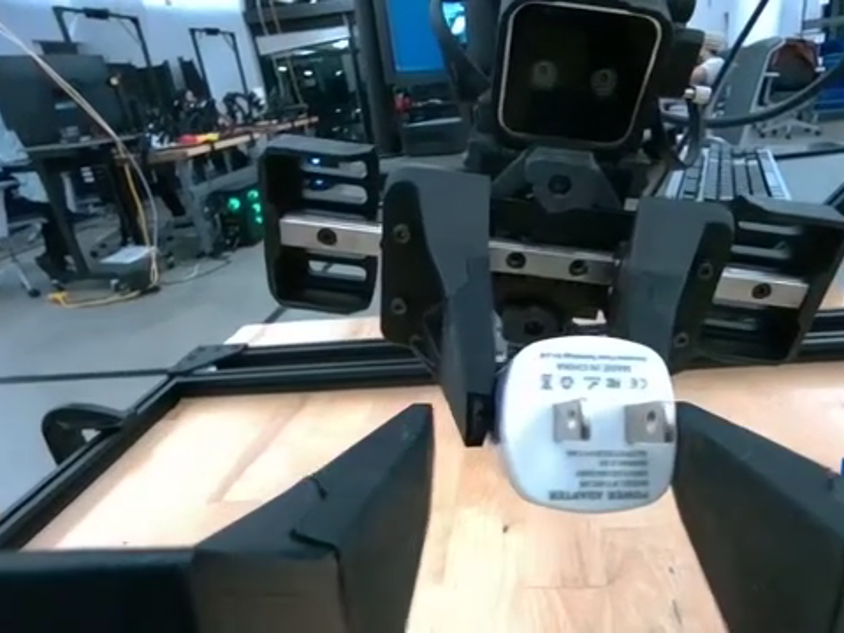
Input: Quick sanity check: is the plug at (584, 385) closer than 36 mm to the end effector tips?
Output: yes
